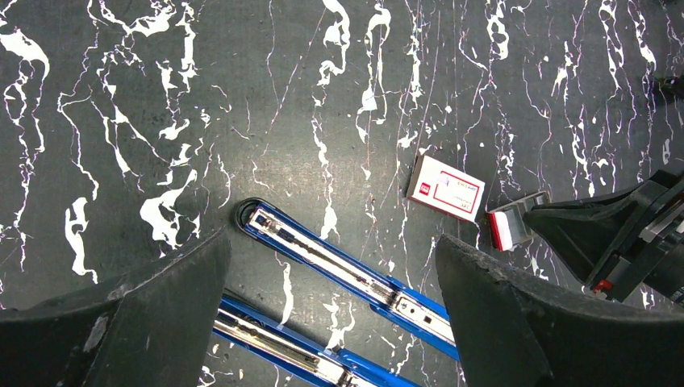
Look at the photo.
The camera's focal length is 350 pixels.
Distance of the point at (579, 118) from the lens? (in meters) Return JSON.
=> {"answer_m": 0.374}
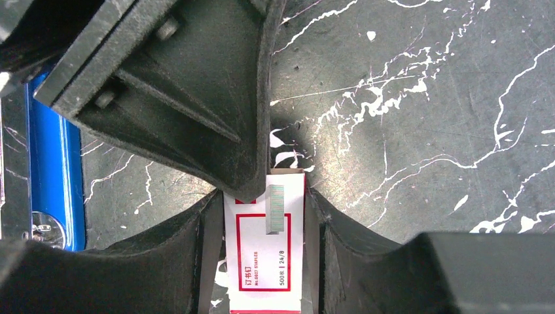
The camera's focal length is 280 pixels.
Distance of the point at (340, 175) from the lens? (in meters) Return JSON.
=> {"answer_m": 0.152}
